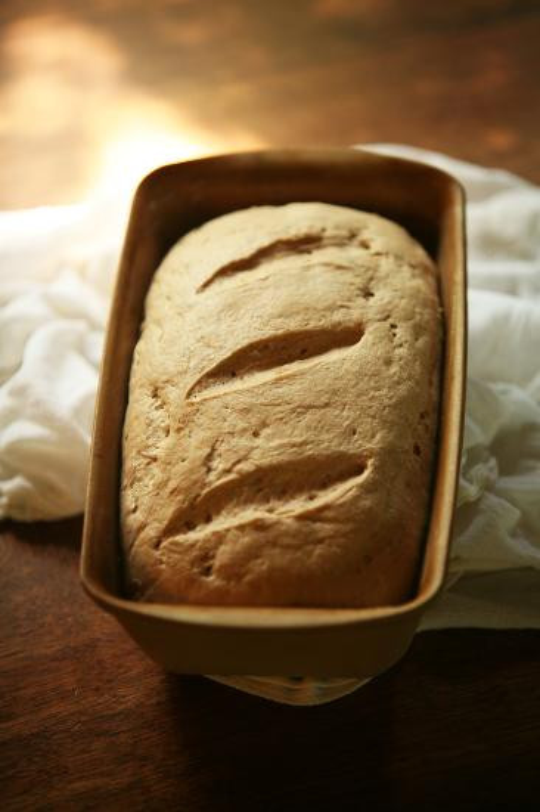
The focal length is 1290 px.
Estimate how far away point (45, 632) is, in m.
0.515
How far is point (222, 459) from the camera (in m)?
0.461
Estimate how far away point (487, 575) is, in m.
0.519
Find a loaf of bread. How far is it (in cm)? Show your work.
Location: (284, 412)
Opposite edges: (245, 604), (325, 205)
Span in pixels = sqrt((325 - 245)**2 + (604 - 205)**2) = 407 px
True span ~ 14.8 cm
Distance = focal length * true span / span in pixels = 1290 * 14.8 / 407 = 46.9 cm
